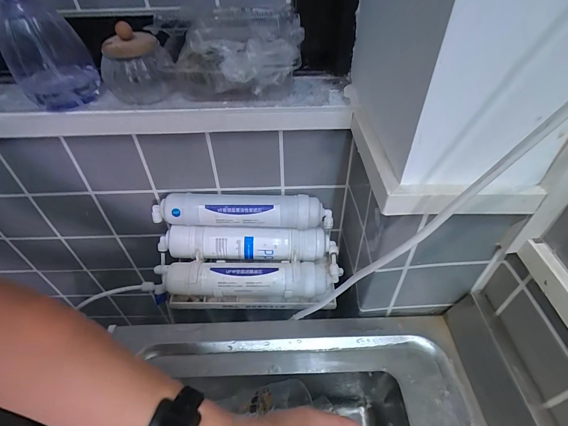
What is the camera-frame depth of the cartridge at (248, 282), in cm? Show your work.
Edge pixels: (154, 272), (341, 274)
True size across the view: about 27.7 cm
Size in the image = sqrt((341 - 154)^2 + (274 - 272)^2) = 187 px
Focal length: about 320 px
Distance = focal length * true size / size in the image = 320 * 27.7 / 187 = 47.4 cm
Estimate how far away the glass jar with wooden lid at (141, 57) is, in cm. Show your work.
Edge pixels: (126, 22), (126, 103)
True size across the view: about 10.1 cm
Size in the image = 103 - 22 = 81 px
Distance = focal length * true size / size in the image = 320 * 10.1 / 81 = 39.9 cm
